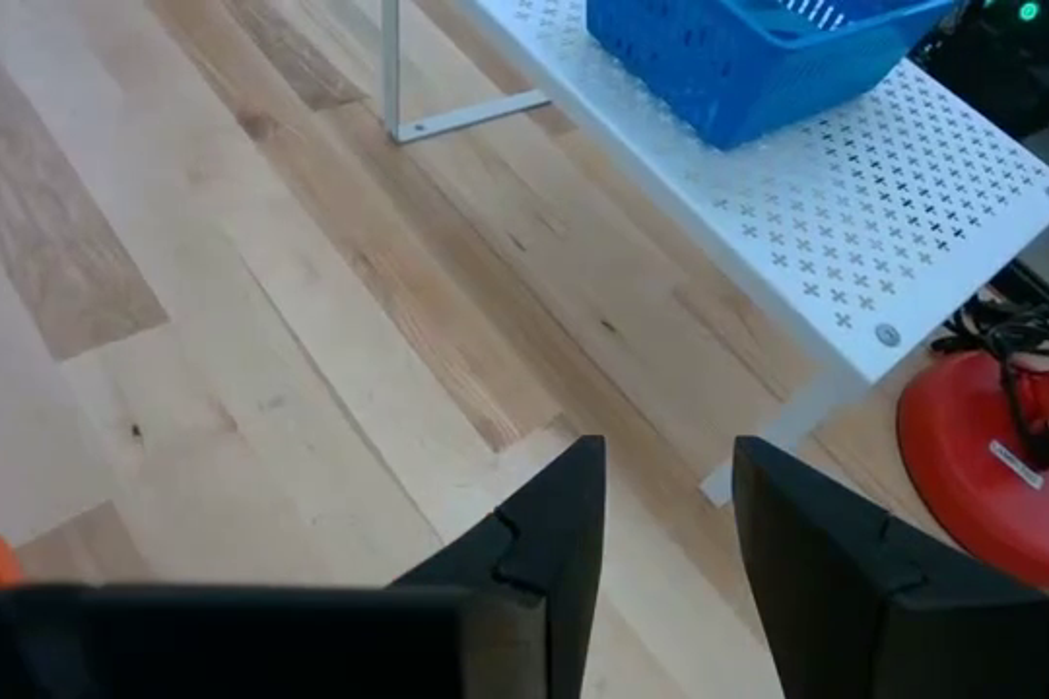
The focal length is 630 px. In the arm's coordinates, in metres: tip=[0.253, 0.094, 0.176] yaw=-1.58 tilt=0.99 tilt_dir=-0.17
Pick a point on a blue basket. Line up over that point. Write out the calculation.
Blue basket: pixel (750, 65)
Spot straight below the gripper: (528, 658)
Gap right in the image ≈ 0.043 m
Gap up in the image ≈ 0.164 m
Image right, in the arm's axes = (cos(yaw), sin(yaw)) = (cos(-1.58), sin(-1.58)) = (-0.009, -1.000)
Image up, in the arm's axes = (-sin(yaw), cos(yaw)) = (1.000, -0.009)
Move = gap right × image right + gap up × image up = 0.043 × (-0.009, -1.000) + 0.164 × (1.000, -0.009) = (0.164, -0.044) m
Target = tip + move = (0.253, 0.094) + (0.164, -0.044) = (0.417, 0.050) m
Length of the move = √(0.164² + (-0.044)²) = 0.170 m
Lined up to begin with (within 0.02 m)? 0.170 ≥ 0.02, so no
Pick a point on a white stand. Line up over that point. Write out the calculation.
White stand: pixel (408, 133)
Spot straight below the gripper: (528, 658)
Gap right in the image ≈ -0.105 m
Gap up in the image ≈ 0.312 m
Image right, in the arm's axes = (cos(yaw), sin(yaw)) = (cos(-1.58), sin(-1.58)) = (-0.009, -1.000)
Image up, in the arm's axes = (-sin(yaw), cos(yaw)) = (1.000, -0.009)
Move = gap right × image right + gap up × image up = -0.105 × (-0.009, -1.000) + 0.312 × (1.000, -0.009) = (0.313, 0.102) m
Target = tip + move = (0.253, 0.094) + (0.313, 0.102) = (0.566, 0.196) m
Length of the move = √(0.313² + 0.102²) = 0.329 m
Lined up to begin with (within 0.02 m)? 0.329 ≥ 0.02, so no
